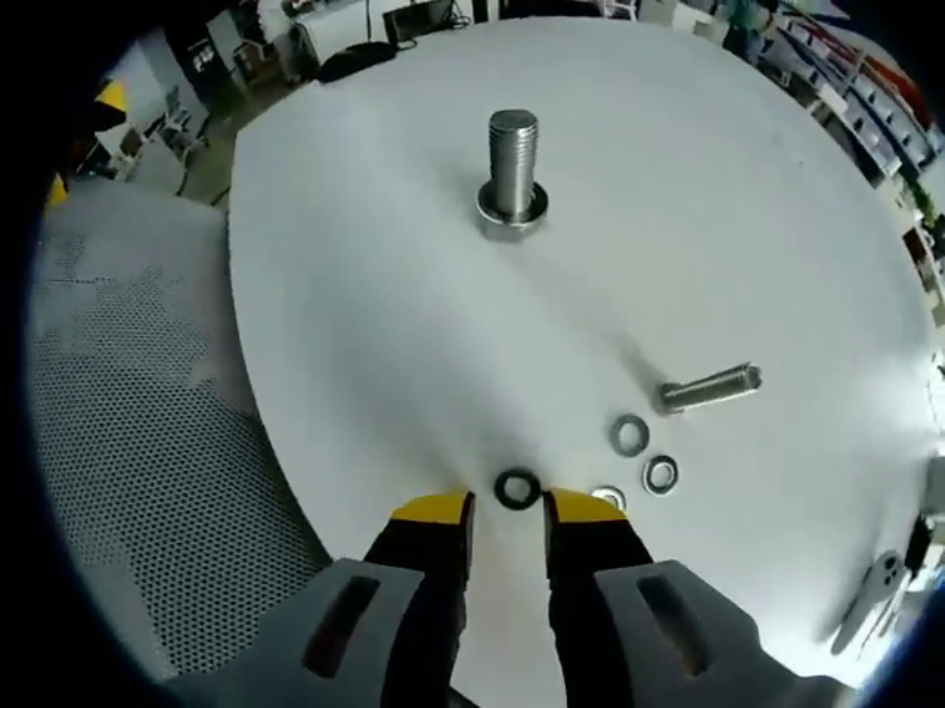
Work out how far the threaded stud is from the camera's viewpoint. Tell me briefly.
Roughly 11.1cm.
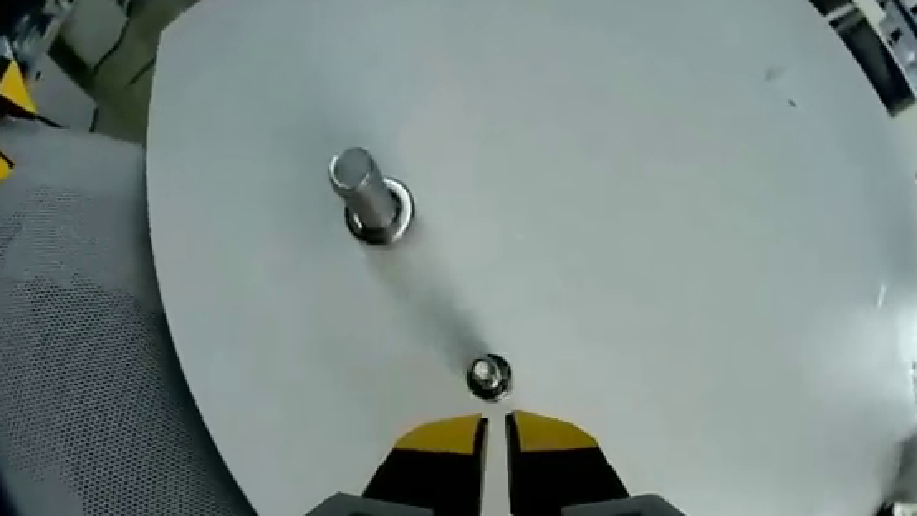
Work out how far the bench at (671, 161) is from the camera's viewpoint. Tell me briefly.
Roughly 20.5cm.
